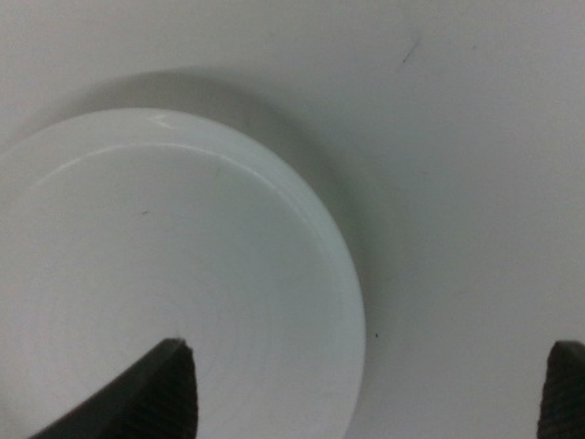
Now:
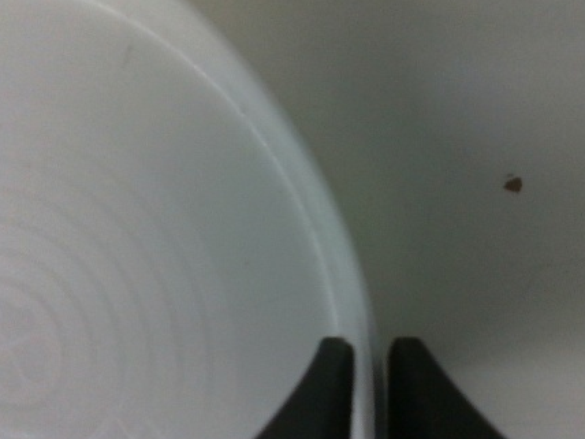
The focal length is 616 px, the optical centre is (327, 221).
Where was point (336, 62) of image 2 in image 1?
out of view
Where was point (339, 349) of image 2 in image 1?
on the gripper
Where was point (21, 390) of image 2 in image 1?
out of view
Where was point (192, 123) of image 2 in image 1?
out of view
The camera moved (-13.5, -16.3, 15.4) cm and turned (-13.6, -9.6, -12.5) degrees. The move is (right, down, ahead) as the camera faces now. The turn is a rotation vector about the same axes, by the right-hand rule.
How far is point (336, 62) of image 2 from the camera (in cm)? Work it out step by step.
In image 1: out of view, so can't triangulate
Estimated depth: about 11.3 cm
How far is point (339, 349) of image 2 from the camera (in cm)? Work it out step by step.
In image 1: it moves with the camera, so can't triangulate
Estimated depth: about 11.0 cm
